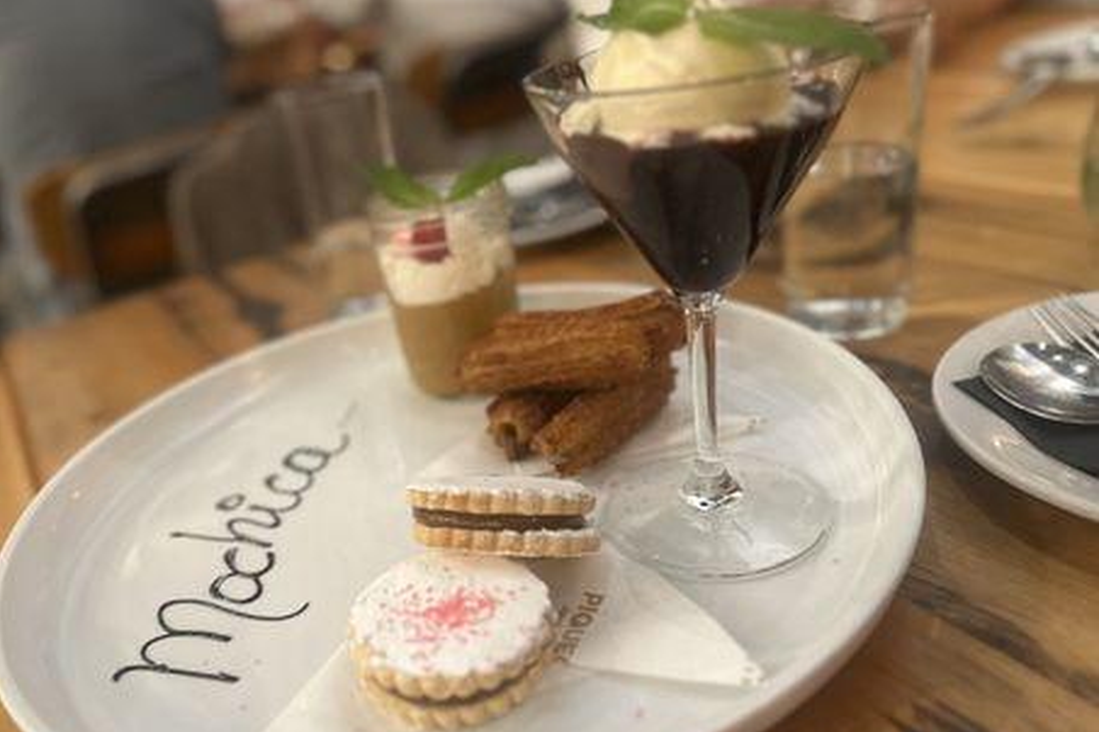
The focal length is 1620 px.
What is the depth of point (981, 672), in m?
0.452
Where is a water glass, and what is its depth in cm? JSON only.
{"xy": [864, 198], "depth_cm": 69.0}
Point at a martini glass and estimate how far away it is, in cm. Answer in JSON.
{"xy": [699, 251], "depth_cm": 51.5}
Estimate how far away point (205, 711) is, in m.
0.481
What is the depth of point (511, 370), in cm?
59.5
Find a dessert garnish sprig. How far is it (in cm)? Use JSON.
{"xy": [730, 23], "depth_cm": 47.2}
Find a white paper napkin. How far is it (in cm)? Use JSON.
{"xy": [584, 640], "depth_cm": 47.7}
